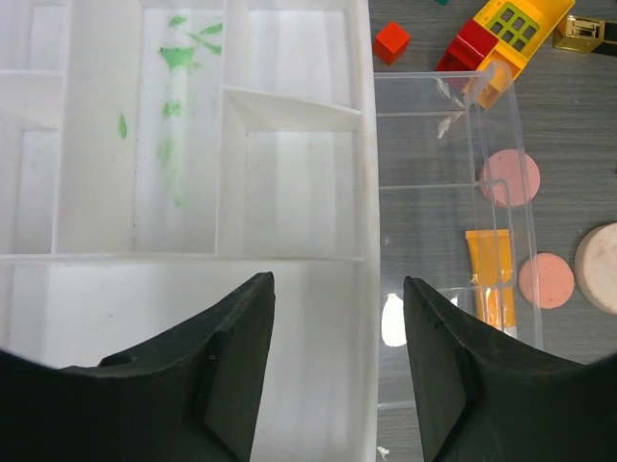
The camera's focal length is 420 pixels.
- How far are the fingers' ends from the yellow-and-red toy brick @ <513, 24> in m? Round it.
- about 0.40 metres
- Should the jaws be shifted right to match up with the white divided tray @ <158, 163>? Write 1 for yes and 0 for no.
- 0
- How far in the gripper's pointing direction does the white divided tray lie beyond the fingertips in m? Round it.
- about 0.07 metres
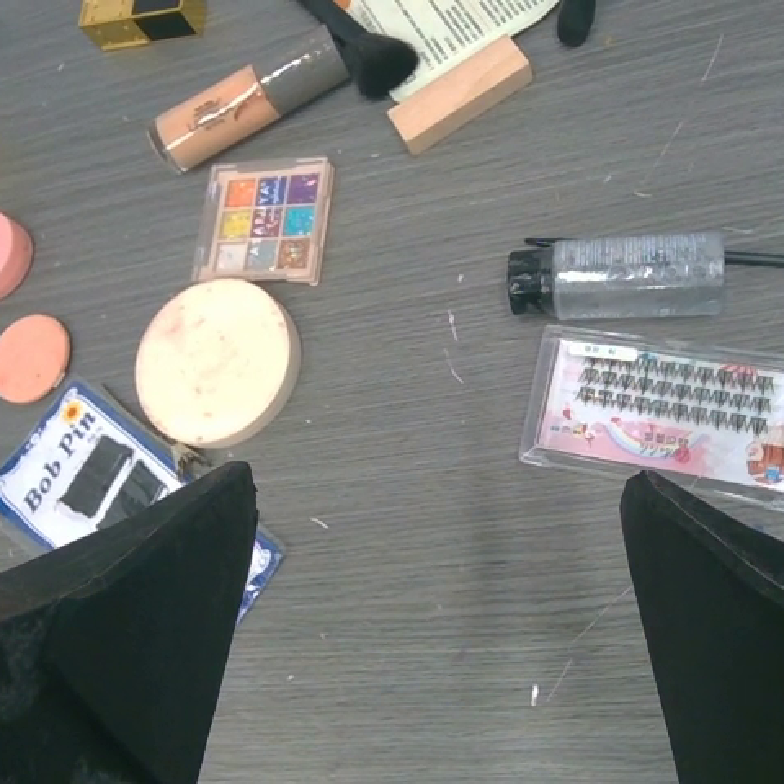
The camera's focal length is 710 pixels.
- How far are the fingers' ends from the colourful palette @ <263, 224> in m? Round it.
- about 0.28 metres
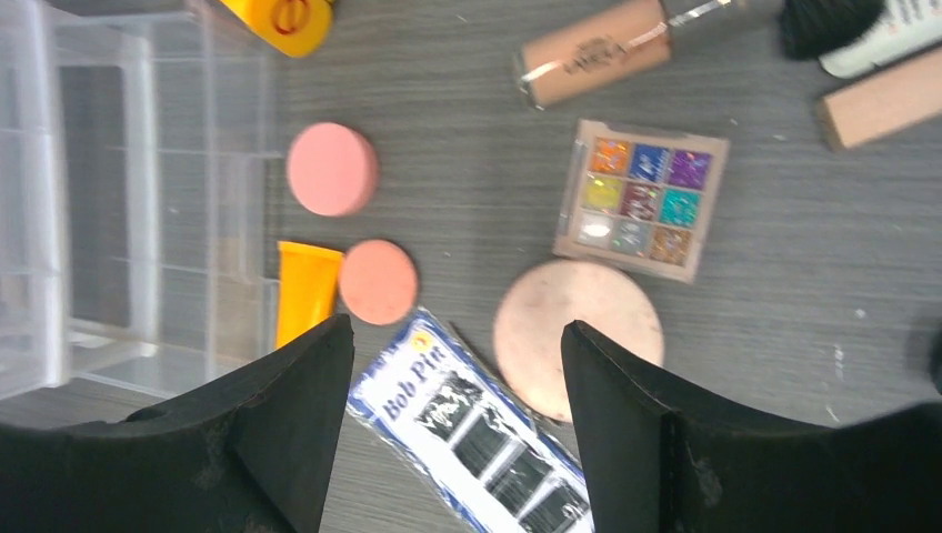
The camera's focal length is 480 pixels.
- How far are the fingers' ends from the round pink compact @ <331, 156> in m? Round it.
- about 0.18 metres
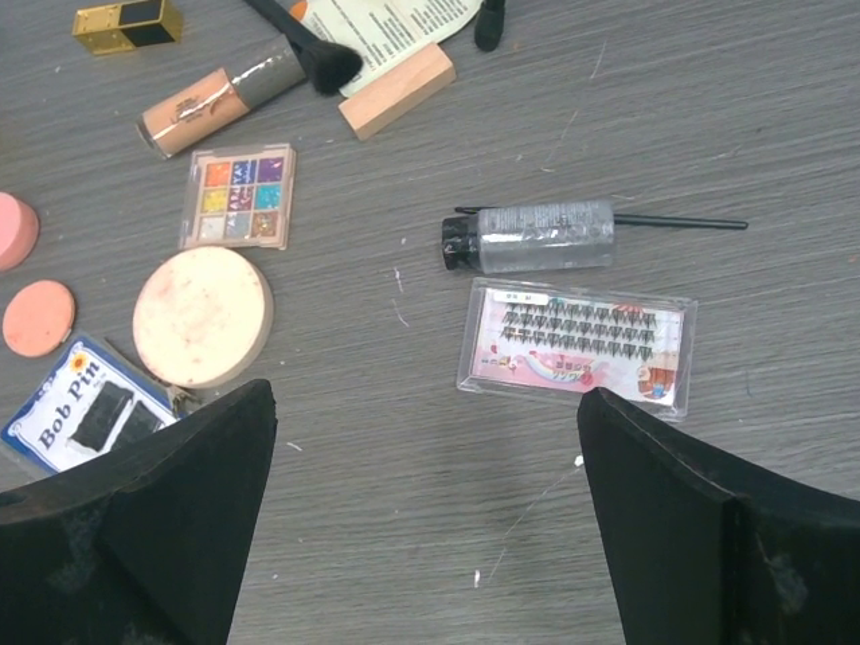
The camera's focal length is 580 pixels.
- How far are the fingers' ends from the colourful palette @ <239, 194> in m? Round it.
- about 0.28 metres
